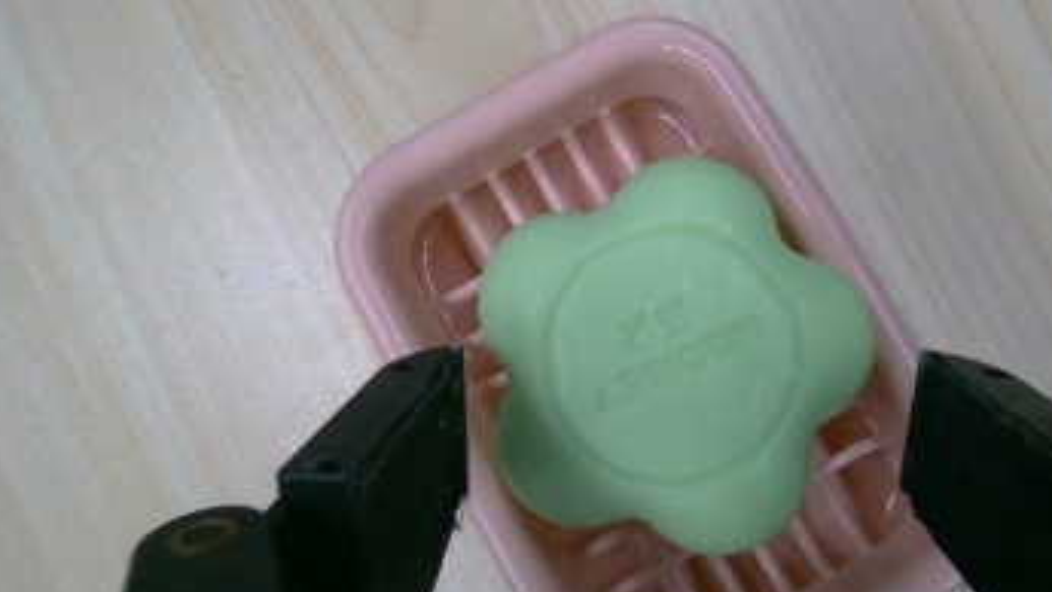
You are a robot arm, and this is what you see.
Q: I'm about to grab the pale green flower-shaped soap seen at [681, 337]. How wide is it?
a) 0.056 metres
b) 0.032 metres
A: a
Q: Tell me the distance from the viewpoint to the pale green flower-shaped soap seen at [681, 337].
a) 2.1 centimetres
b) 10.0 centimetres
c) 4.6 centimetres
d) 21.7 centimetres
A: b
